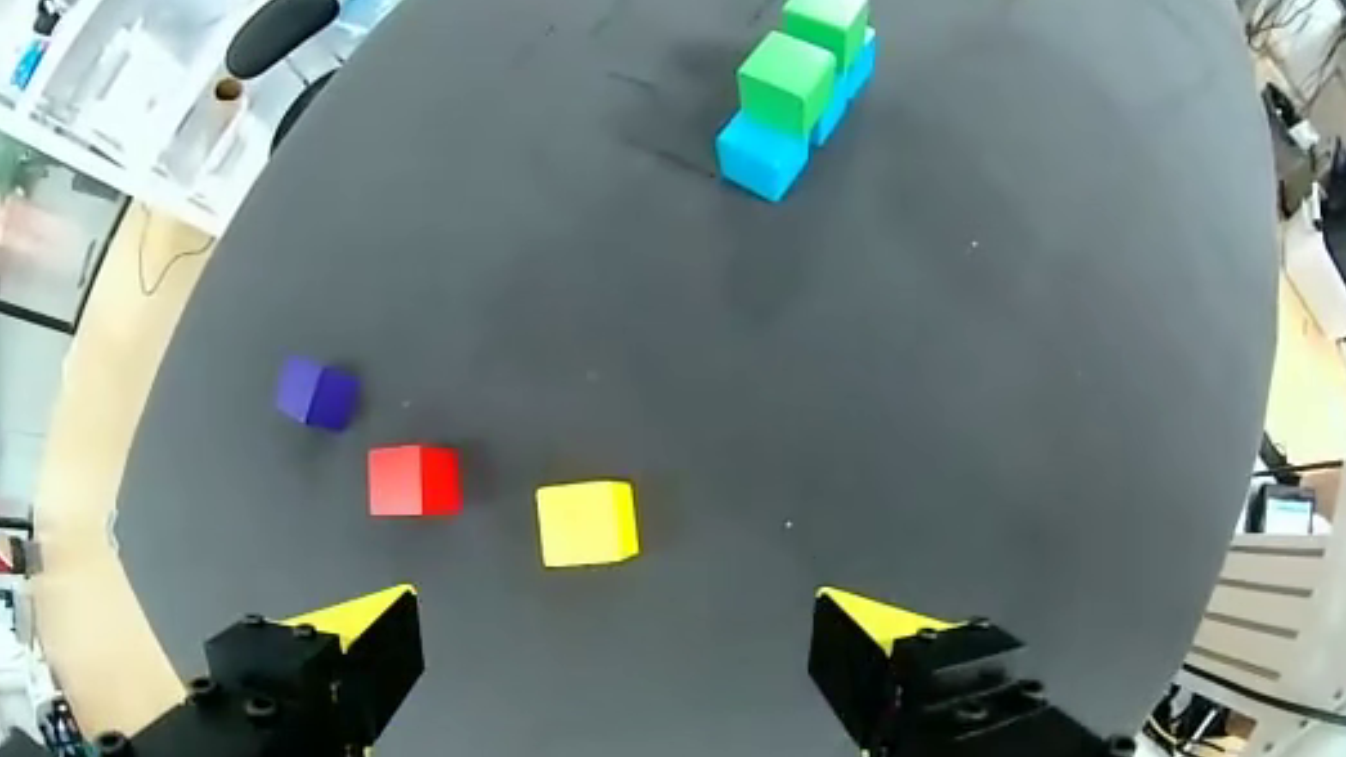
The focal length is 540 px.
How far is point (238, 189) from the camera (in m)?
1.143
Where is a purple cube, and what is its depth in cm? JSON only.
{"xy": [317, 395], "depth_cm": 24.5}
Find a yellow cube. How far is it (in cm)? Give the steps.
Pixel: (588, 521)
Edge pixels: (583, 483), (591, 565)
Apparent size = sqrt((591 - 583)^2 + (565 - 483)^2) = 82 px
True size: about 3.0 cm
Distance = focal length * true size / apparent size = 540 * 3.0 / 82 = 19.8 cm
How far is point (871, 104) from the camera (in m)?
0.219
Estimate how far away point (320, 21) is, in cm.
81.0
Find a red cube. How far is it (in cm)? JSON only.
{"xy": [413, 482], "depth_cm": 21.6}
